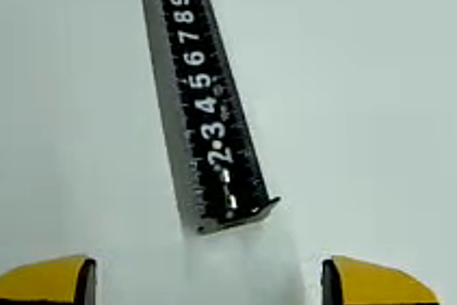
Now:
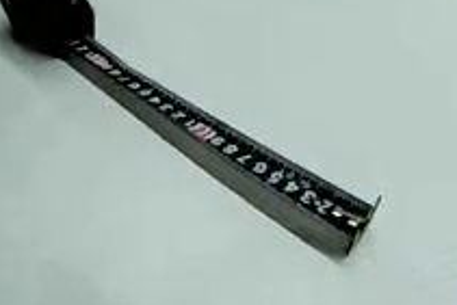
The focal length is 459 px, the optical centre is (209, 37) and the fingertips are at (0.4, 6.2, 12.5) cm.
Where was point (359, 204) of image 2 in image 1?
[260, 185]
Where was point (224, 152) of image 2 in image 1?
[172, 16]
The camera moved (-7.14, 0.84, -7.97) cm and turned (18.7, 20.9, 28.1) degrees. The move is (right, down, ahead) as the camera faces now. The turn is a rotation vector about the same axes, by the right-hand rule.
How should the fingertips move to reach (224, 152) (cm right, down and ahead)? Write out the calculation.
Match in image 1: (172, 16)
Lens distortion: small
With the camera's turn undone = (172, 16) rotated by (-18.7, -20.9, -28.1) degrees = (23, 240)
Disparity in x = 23 - 224 = -201 px
Pixels from centre = 23 - 209 = -186 px
Depth = (focal length * move right - pixels from centre * move ahead) / disparity = (459 * (-7.14) - (-186) * (-7.97)) / (-201) = (-3277.26 - 1482.42) / (-201) = -4759.68 / (-201) = 23.7 cm
Right of the camera: about 0.8 cm
Down from the camera: about 6.1 cm
Offset = (right, down, depth) - fingertips = (0.8, 6.1, 23.7) - (0.4, 6.2, 12.5) = (0.4, -0.1, 11.2) cm
Between the fingers? no
